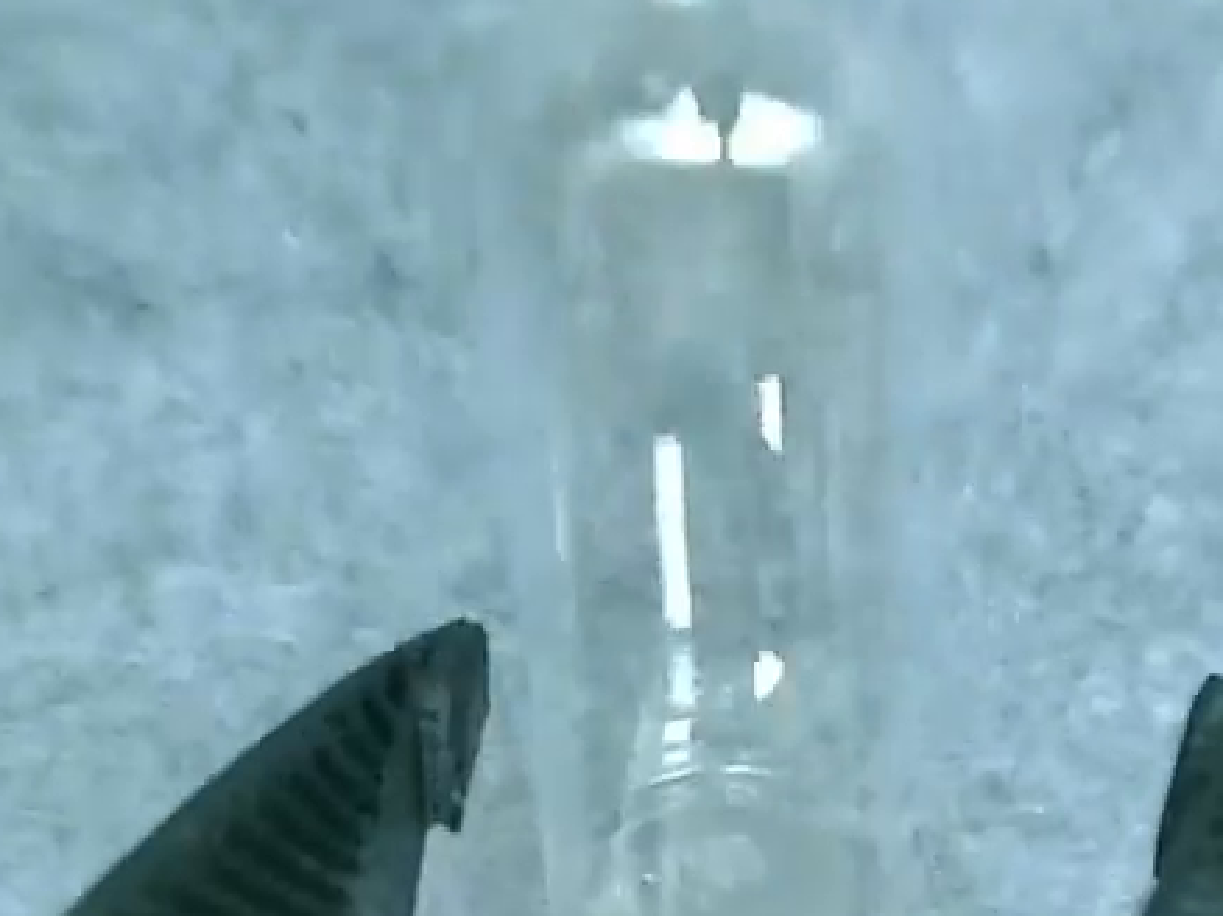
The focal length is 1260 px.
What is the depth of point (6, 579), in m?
0.15
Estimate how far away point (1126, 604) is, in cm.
15.5
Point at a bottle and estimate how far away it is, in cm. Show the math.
Position in the image: (679, 238)
Opposite edges: (491, 394), (882, 380)
Apparent size = sqrt((882 - 491)^2 + (394 - 380)^2) = 391 px
True size ≈ 4.5 cm
Distance from the camera = focal length * true size / apparent size = 1260 * 4.5 / 391 = 14.5 cm
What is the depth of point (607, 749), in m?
0.16
